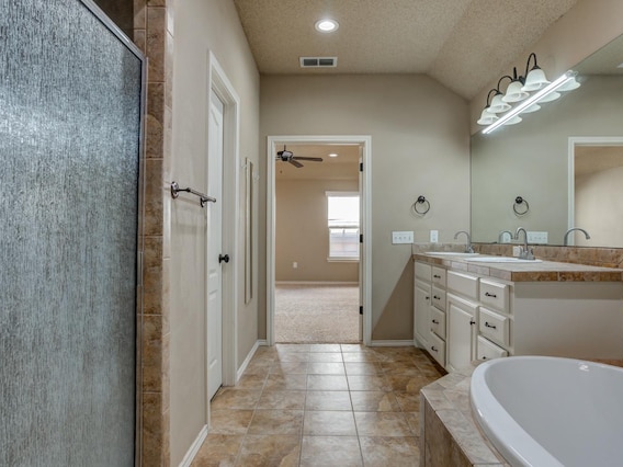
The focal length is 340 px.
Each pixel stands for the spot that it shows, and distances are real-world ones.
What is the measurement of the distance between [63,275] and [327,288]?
6.32 m

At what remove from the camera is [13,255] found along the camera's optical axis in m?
0.75

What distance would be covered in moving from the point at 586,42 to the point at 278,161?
4888 mm

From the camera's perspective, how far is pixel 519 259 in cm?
245

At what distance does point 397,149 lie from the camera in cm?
343

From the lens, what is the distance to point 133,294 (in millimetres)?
1252

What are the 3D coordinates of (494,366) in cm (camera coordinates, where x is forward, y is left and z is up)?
(135, -72, -53)

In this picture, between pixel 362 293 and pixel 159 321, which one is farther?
pixel 362 293

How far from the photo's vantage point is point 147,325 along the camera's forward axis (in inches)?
50.6

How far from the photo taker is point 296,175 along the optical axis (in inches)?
299

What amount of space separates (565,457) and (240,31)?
122 inches

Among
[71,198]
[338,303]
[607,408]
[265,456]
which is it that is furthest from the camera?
[338,303]

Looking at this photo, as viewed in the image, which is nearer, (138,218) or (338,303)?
(138,218)

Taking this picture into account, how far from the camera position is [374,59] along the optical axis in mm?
3181

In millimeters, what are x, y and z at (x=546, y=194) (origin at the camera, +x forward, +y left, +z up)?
(2408, -1663, 275)

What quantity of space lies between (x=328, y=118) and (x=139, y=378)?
2.86 m

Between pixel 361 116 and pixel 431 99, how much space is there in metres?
0.74

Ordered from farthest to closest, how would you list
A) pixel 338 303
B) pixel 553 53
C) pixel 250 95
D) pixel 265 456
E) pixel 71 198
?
pixel 338 303, pixel 250 95, pixel 553 53, pixel 265 456, pixel 71 198

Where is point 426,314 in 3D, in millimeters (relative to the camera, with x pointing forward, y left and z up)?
(3029, -1019, -716)

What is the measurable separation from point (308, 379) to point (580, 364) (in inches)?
68.0

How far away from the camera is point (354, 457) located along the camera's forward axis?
5.49 feet

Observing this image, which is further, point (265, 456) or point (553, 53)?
point (553, 53)

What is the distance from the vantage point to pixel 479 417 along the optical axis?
1.00 m
